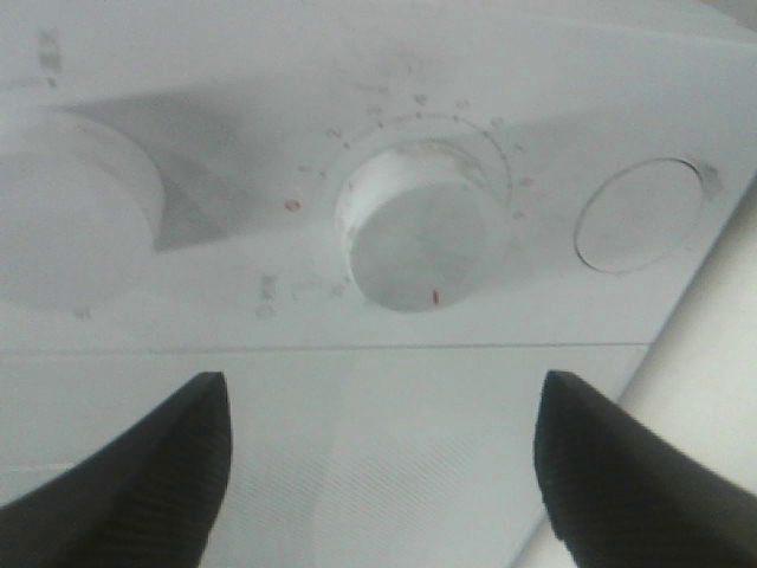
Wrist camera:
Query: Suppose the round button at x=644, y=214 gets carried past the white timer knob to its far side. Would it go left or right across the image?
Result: left
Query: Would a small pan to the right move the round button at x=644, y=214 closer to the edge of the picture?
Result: no
